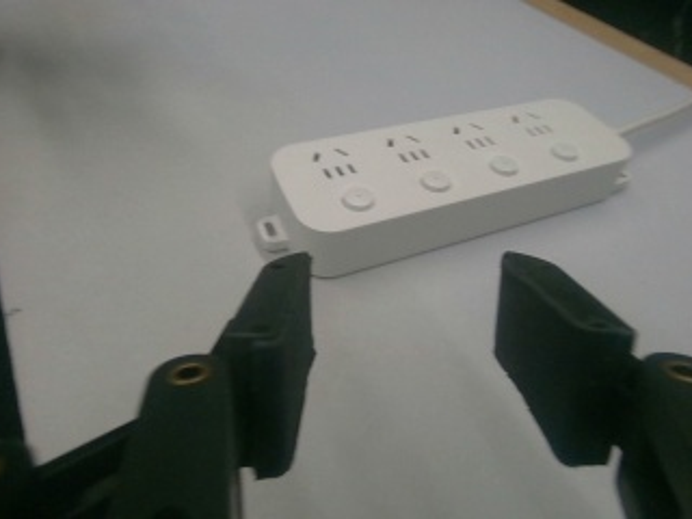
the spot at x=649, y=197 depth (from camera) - 0.287 m
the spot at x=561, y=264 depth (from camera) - 0.243 m
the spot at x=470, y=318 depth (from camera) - 0.216 m
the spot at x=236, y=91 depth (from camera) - 0.329 m
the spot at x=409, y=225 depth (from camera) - 0.219 m
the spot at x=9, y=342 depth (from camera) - 0.188 m
